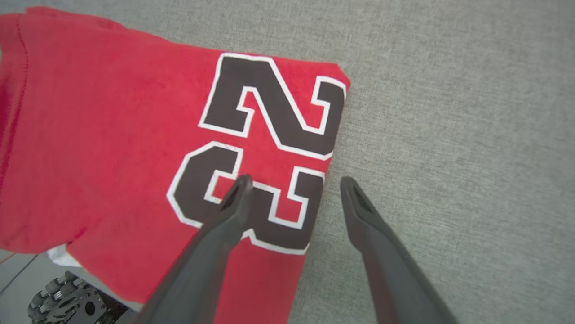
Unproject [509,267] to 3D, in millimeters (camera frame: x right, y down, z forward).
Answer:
(109, 52, 102)

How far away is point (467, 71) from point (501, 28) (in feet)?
0.102

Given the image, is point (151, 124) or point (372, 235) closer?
point (372, 235)

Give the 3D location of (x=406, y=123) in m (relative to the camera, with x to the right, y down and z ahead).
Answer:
(0.062, -0.019, 0.114)

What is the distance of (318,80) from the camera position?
4.27 inches

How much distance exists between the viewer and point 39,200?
0.441ft

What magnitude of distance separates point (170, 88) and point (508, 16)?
190mm

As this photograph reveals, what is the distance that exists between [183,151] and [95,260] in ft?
0.279

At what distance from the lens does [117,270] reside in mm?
123

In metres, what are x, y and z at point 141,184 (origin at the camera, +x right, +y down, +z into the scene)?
(-0.081, 0.014, 0.123)

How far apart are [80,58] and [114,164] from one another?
77 millimetres

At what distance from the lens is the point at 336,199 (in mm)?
122

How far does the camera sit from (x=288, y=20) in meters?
0.132

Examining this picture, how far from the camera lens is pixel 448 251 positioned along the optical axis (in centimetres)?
10.8

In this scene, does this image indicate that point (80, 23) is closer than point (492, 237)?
No

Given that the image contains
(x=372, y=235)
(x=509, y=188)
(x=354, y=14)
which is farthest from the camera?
(x=354, y=14)

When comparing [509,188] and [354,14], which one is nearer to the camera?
[509,188]

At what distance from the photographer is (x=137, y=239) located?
4.81 inches

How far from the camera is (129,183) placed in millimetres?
125

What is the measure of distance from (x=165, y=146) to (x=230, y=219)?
0.070 meters

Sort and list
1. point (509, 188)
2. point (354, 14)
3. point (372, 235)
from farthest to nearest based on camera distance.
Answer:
point (354, 14), point (509, 188), point (372, 235)

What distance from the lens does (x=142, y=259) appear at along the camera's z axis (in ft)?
0.398

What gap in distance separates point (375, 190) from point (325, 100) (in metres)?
0.054
